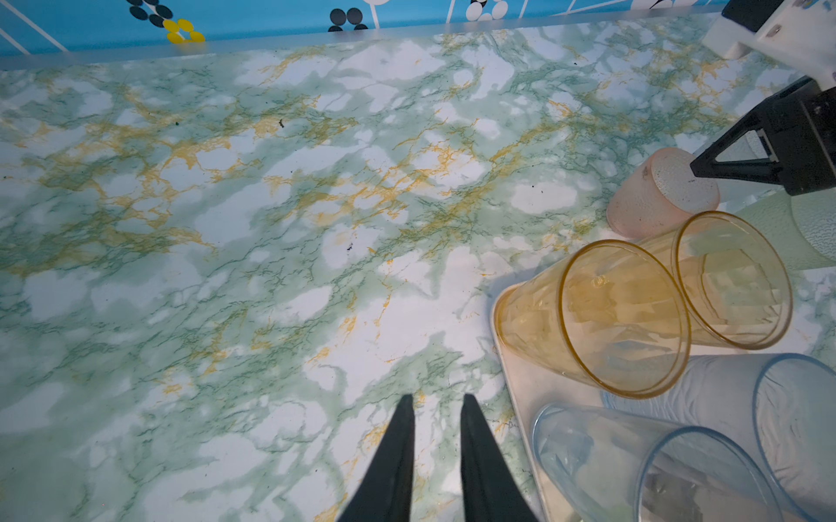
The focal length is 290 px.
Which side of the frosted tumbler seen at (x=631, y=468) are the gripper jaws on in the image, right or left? Left.
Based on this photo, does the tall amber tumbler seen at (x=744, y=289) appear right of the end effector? Yes.
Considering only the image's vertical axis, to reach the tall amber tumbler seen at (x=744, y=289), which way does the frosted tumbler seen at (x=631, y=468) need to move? Up.
